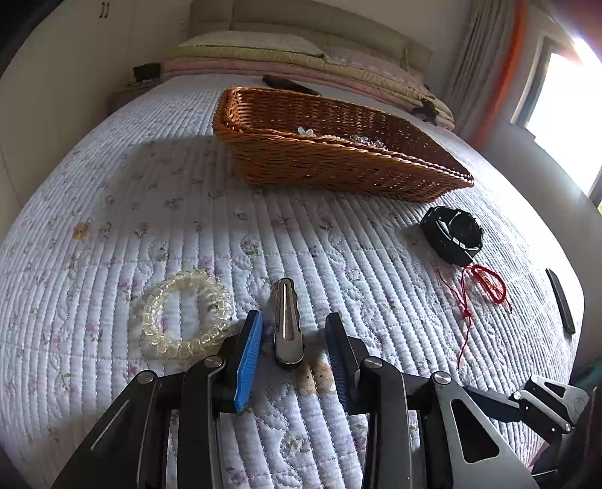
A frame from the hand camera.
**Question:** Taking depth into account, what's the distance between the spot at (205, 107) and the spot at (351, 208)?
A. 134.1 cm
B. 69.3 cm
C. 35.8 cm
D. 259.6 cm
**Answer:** C. 35.8 cm

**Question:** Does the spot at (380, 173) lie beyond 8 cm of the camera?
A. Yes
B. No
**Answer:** A. Yes

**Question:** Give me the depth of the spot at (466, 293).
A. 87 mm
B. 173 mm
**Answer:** B. 173 mm

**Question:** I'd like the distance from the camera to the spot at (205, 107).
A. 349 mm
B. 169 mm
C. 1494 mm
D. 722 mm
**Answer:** A. 349 mm

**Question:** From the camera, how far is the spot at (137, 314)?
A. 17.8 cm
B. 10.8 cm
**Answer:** B. 10.8 cm

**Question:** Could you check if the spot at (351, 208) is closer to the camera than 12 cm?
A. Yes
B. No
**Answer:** B. No

